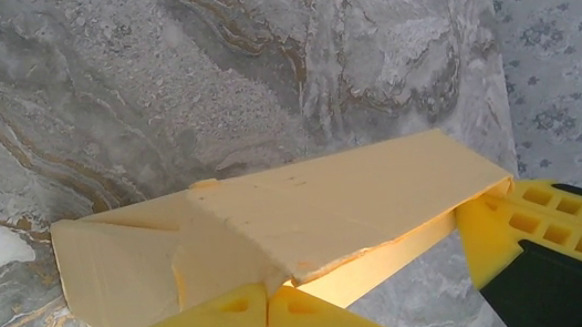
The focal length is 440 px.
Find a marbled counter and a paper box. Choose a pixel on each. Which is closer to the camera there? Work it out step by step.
Marbled counter: at (177, 13), depth ≈ 23.0 cm
Paper box: at (343, 202), depth ≈ 11.9 cm
Depths: 11.9 < 23.0
Answer: paper box
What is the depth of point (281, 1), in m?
0.284
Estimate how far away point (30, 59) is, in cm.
17.9
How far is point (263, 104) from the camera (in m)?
0.267
